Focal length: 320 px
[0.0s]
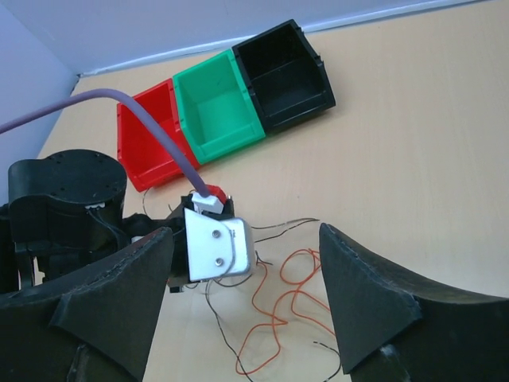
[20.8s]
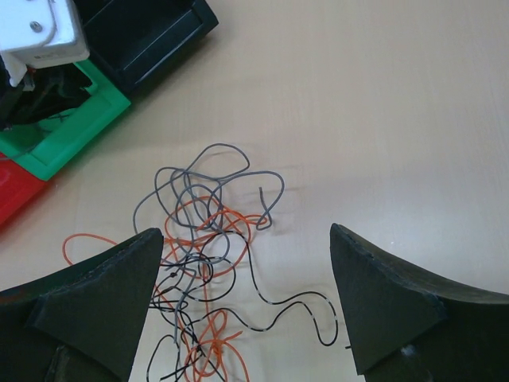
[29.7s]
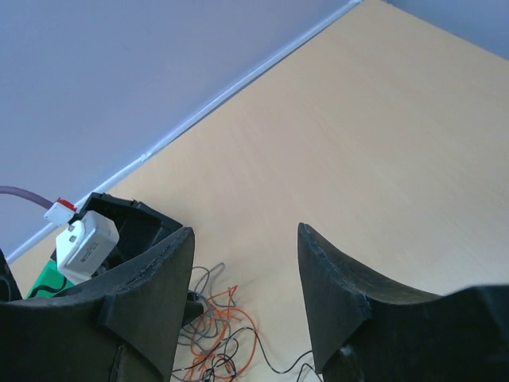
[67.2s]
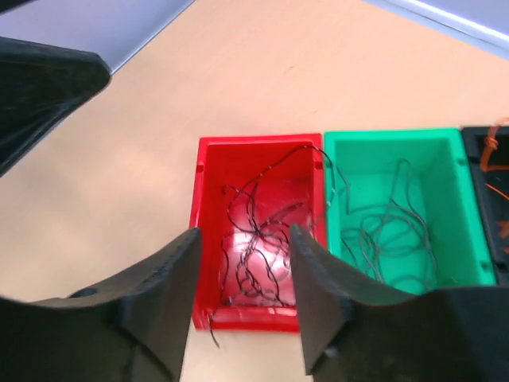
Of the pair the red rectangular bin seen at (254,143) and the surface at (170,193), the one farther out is the surface at (170,193).
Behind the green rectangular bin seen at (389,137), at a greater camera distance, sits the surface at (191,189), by 3.7in.
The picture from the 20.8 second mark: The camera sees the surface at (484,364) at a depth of 2.1in.
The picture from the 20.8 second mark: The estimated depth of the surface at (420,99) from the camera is 10.6in.
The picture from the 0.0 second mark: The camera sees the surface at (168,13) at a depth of 26.8in.
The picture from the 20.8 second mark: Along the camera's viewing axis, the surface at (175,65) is 13.5in out.
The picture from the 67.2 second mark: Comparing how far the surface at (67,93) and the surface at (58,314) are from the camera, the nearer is the surface at (58,314).
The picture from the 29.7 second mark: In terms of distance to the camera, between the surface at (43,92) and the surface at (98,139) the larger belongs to the surface at (98,139).
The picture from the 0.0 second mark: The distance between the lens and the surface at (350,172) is 18.1in.
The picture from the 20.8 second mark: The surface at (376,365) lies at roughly 3.7in from the camera.
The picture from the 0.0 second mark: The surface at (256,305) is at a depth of 16.2in.
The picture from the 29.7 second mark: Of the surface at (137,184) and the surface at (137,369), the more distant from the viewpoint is the surface at (137,184).
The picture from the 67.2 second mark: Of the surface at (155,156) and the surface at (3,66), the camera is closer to the surface at (3,66).
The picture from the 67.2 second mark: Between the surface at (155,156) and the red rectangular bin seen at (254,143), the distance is 6.4in.
